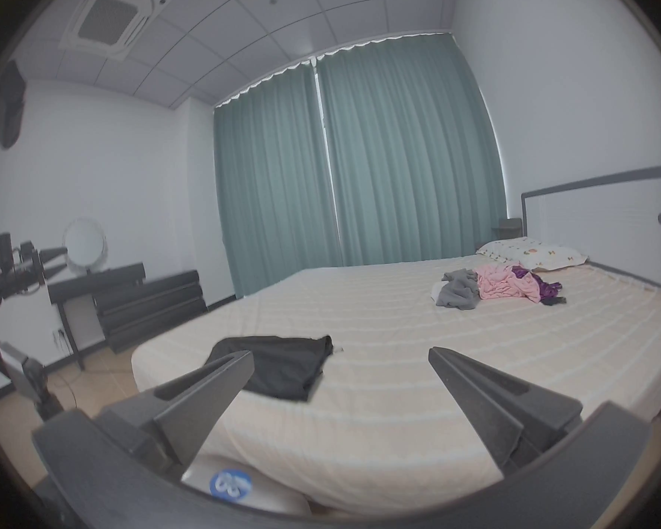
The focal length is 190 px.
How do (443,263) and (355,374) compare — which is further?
(443,263)

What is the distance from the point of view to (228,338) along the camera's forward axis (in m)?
0.507

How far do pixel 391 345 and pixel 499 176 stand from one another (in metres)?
1.959

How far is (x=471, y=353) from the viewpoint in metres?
0.356

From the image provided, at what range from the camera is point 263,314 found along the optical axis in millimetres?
791

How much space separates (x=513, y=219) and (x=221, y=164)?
340.2cm

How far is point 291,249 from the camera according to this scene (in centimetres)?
217.8

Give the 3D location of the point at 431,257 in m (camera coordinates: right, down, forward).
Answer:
(0.967, -0.065, 1.709)

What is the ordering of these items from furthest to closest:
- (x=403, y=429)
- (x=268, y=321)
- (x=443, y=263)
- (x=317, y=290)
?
(x=443, y=263)
(x=317, y=290)
(x=268, y=321)
(x=403, y=429)

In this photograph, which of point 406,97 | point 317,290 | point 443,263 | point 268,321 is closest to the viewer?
point 268,321

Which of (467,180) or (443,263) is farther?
(467,180)

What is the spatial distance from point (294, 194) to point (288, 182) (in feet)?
0.500

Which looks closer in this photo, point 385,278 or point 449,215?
point 385,278

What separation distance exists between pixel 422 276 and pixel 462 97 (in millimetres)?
1861

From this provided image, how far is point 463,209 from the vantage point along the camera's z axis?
4.984 ft

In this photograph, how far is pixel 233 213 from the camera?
2.344 metres

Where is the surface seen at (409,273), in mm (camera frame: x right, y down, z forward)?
(481, 60, 1126)

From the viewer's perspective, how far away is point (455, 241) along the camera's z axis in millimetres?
1612

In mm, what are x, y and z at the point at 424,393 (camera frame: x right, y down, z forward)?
(169, 237, 291)

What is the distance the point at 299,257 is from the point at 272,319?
145.5 cm

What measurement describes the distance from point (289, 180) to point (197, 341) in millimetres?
1856

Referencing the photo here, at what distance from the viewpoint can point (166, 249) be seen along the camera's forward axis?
1.981m

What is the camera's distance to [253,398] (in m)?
0.334
